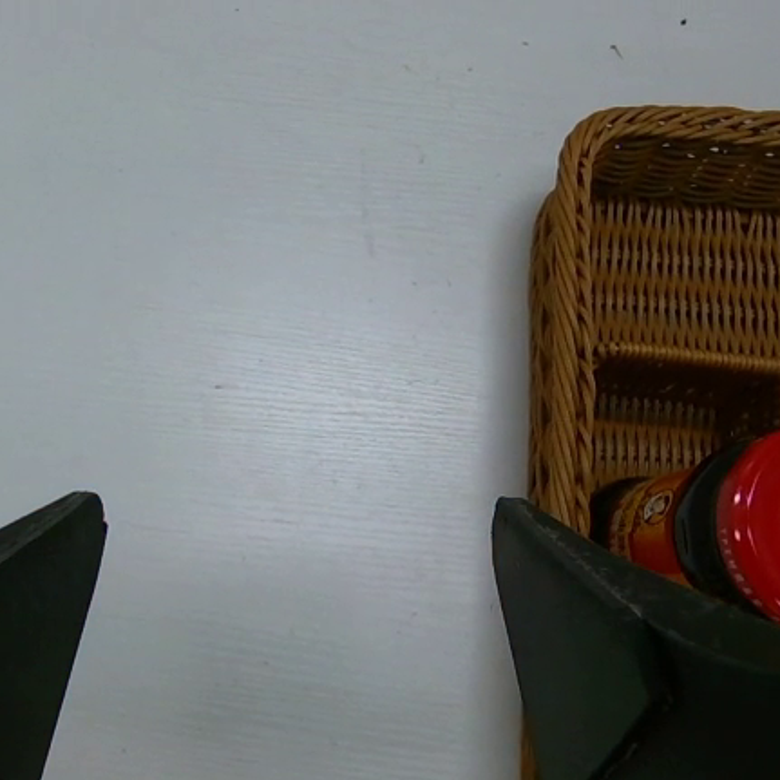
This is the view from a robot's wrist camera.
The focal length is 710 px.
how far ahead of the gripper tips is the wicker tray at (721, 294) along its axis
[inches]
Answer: 8.4
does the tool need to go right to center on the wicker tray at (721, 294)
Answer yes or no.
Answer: Yes
